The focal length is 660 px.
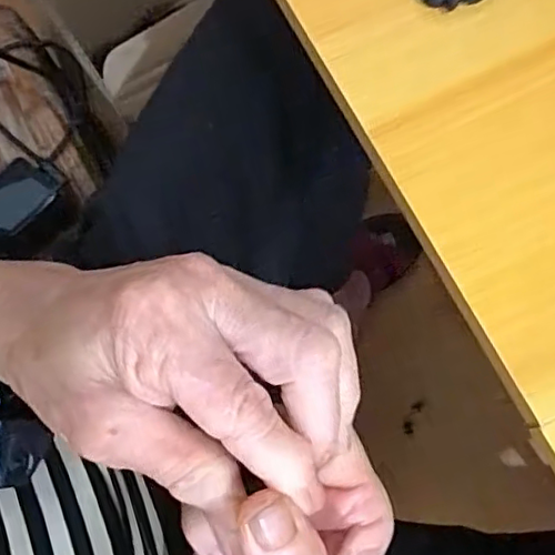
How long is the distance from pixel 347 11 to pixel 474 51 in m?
0.069

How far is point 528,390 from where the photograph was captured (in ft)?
0.995

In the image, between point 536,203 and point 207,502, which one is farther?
point 536,203

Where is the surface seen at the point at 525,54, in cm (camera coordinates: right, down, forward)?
(12.9, -11.5, 34.9)

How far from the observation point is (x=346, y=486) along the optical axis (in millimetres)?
237

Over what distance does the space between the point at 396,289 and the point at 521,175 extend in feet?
1.596

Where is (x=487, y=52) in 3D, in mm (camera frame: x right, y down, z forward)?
(109, -116, 350)

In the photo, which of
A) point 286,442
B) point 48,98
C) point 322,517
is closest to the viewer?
point 286,442

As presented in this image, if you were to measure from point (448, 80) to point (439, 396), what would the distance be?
52.4 cm

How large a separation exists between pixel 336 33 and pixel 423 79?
0.051 m

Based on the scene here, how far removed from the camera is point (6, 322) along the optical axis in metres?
0.216

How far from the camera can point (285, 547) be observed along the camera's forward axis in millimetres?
192

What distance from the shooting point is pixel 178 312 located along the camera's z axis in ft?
0.613

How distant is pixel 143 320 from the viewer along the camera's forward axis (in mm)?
185

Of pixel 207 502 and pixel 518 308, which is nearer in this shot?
pixel 207 502

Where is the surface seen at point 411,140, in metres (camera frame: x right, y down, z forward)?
(0.067, -0.068, 0.336)

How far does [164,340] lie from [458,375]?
667 mm

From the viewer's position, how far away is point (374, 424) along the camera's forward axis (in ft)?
2.618

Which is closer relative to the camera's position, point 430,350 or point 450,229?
point 450,229

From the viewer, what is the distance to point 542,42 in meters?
0.351

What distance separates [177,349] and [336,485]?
0.301ft

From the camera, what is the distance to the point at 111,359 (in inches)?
7.55

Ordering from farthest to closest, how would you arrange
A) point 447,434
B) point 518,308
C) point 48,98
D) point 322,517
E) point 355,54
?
point 447,434
point 48,98
point 355,54
point 518,308
point 322,517
